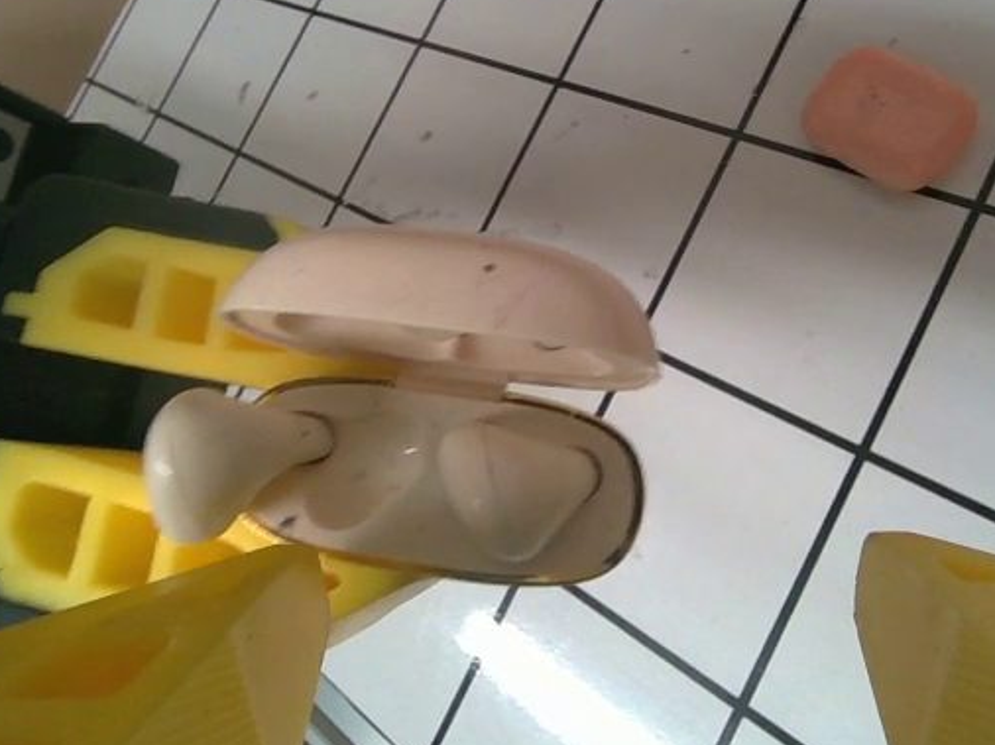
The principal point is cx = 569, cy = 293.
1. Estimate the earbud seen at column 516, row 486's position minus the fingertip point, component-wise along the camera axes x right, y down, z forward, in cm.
(-0.8, -1.2, -0.1)
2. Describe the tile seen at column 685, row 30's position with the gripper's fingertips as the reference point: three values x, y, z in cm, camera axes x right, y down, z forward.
(5.2, -15.6, 26.7)
